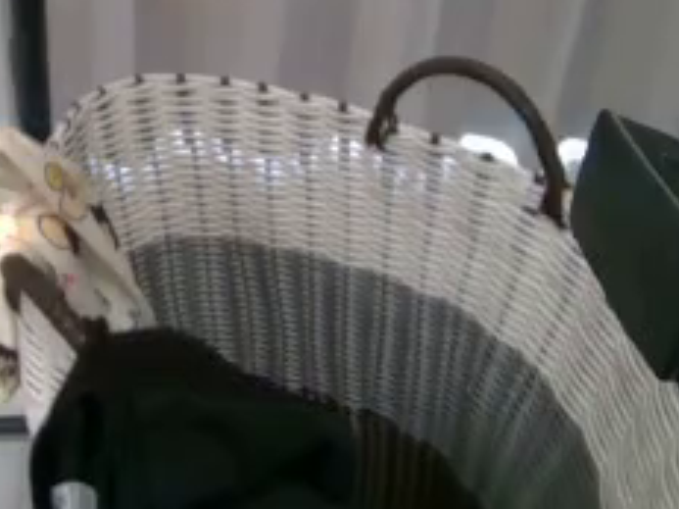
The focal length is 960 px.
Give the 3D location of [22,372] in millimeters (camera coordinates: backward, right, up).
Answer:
(-557, -191, -72)

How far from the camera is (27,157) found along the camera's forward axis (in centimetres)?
52.0

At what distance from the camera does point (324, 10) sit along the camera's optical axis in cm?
129.6

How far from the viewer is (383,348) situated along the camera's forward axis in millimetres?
813

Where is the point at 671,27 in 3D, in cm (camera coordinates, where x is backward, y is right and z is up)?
(-143.2, 46.4, 32.5)

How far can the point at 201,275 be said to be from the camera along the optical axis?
2.739 ft

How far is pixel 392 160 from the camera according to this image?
0.697 meters

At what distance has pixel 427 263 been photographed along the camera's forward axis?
73.4 centimetres

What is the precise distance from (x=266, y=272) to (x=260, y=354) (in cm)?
9.6

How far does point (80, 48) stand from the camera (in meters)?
1.244

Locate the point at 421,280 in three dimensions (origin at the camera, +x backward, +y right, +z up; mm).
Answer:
(-746, 59, -19)

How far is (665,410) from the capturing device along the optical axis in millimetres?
559

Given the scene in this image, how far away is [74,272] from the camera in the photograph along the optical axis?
0.566 m
